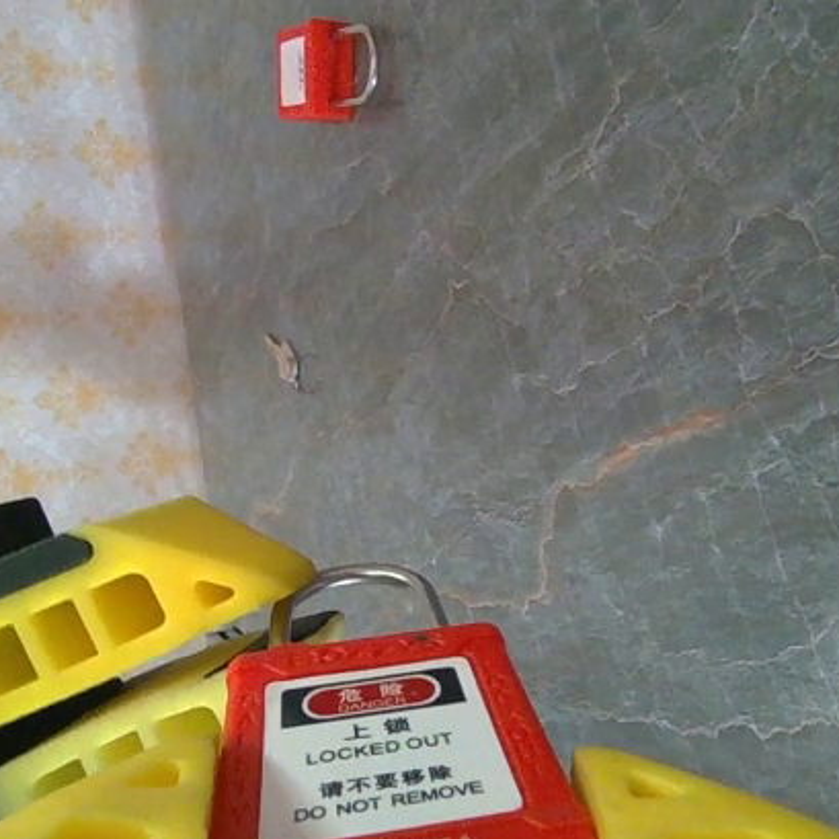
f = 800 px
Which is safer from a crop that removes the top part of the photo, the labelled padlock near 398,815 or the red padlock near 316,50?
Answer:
the labelled padlock
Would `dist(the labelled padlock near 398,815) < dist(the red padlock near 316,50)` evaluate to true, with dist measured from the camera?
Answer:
yes
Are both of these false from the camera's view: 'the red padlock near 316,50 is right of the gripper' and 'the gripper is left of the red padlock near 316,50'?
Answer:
yes
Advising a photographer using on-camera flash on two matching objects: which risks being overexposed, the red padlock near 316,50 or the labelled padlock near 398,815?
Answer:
the labelled padlock
